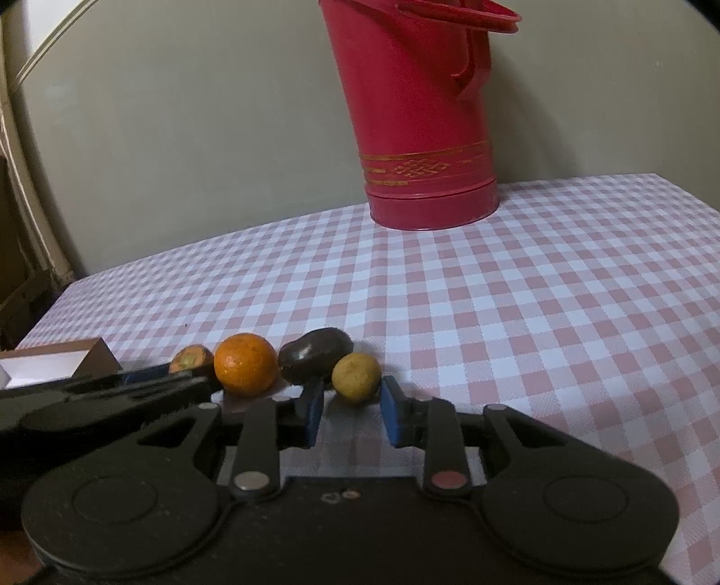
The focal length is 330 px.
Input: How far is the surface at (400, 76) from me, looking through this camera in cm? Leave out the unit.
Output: 23.9
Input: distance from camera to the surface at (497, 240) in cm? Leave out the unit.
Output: 27.3
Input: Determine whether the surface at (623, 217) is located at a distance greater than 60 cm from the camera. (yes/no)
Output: no
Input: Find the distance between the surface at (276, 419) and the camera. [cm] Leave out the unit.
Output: 8.3
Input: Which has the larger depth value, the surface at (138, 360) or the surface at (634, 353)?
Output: surface at (138, 360)
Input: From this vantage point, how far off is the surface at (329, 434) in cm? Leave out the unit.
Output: 15.6
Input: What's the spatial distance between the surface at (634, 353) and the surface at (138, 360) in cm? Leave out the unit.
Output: 36.7
